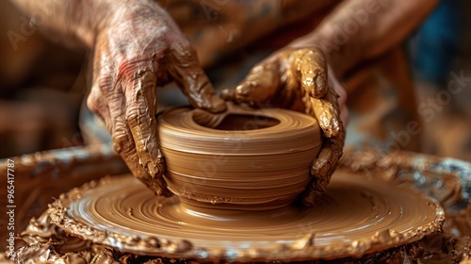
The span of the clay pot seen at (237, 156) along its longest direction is 12.0 centimetres.
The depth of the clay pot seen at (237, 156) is 68.9 centimetres.
